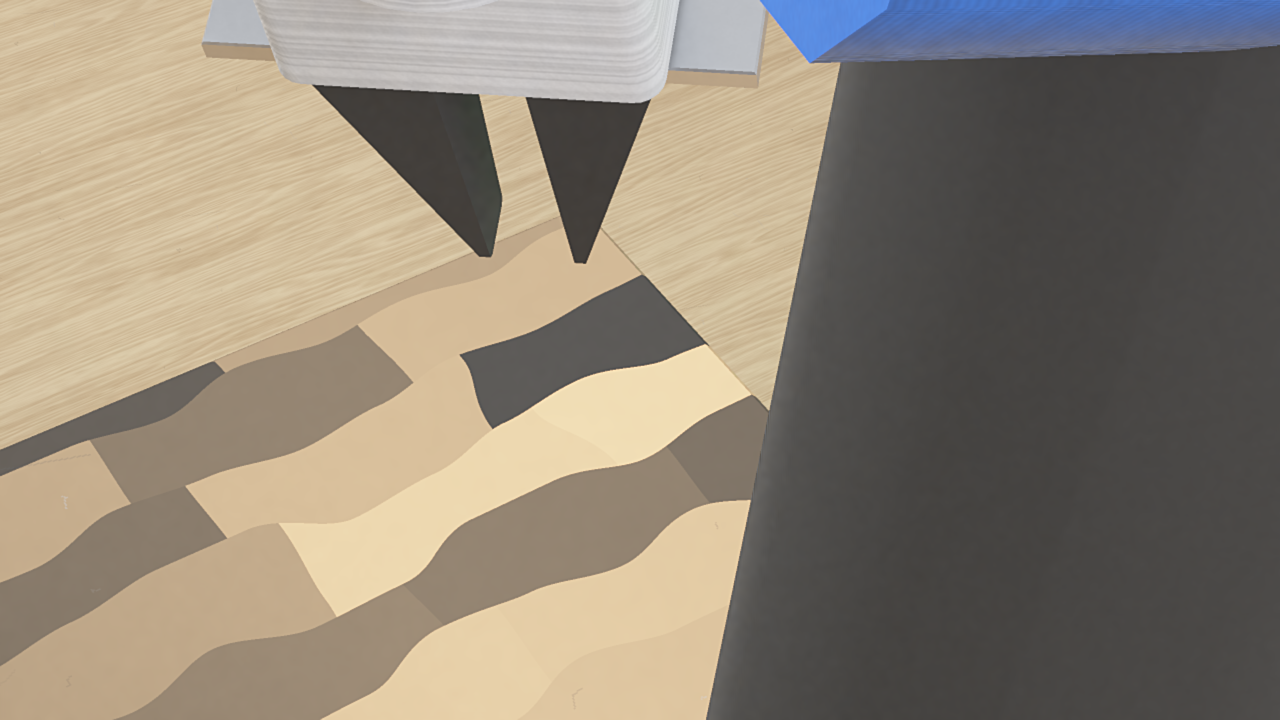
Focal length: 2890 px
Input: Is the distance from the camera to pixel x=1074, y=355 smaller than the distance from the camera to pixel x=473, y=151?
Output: yep
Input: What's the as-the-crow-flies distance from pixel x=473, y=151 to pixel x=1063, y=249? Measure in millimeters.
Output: The distance separating pixel x=473, y=151 and pixel x=1063, y=249 is roughly 461mm.
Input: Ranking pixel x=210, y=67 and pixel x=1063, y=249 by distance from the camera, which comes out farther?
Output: For pixel x=210, y=67 versus pixel x=1063, y=249, the deeper object is pixel x=210, y=67.
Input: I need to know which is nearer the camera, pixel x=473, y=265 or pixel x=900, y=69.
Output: For pixel x=473, y=265 versus pixel x=900, y=69, closer to the camera is pixel x=900, y=69.
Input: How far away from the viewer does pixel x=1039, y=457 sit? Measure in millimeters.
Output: From where the picture was taken, pixel x=1039, y=457 is about 246mm away.
